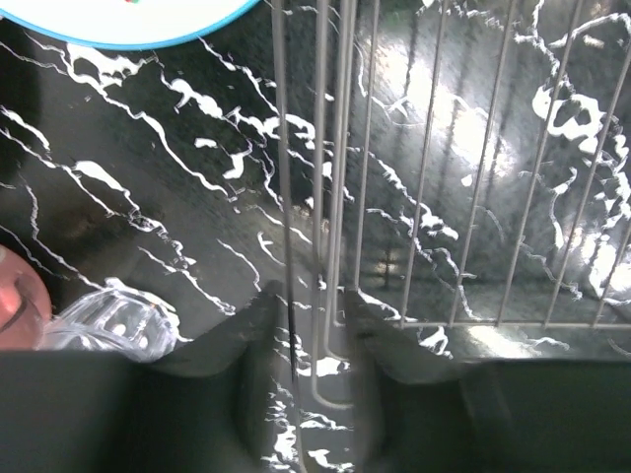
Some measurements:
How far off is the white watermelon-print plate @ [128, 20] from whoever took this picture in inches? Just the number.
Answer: 6.9
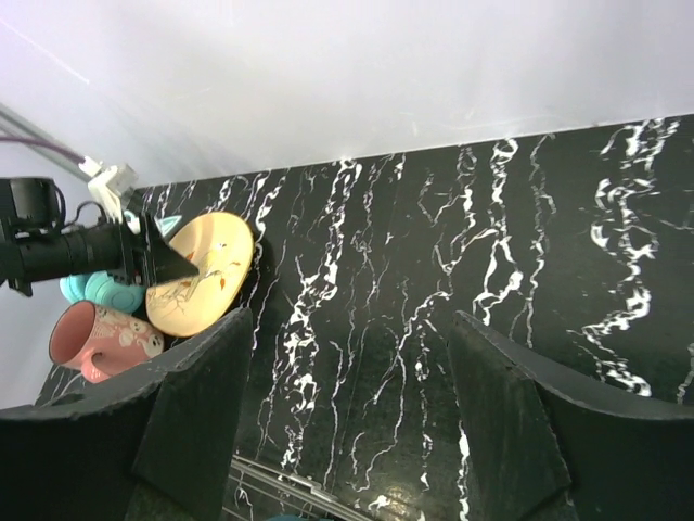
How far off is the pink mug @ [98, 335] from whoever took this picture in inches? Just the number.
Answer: 20.8
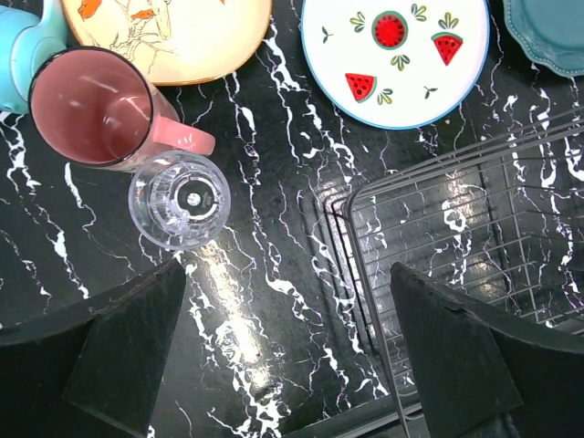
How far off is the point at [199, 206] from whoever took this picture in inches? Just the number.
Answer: 15.1
